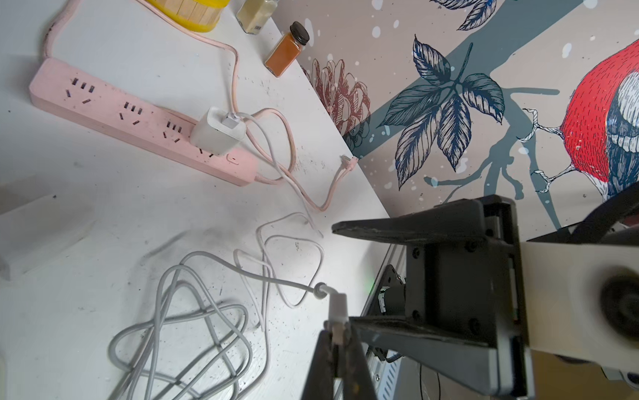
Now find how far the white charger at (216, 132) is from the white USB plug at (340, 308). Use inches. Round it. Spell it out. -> Ten inches.
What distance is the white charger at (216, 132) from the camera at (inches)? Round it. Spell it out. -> Twelve inches.
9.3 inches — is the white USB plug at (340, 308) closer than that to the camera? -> Yes.
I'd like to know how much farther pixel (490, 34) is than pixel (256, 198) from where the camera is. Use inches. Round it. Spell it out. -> Five inches.
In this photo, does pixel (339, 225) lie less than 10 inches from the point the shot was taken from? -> Yes.
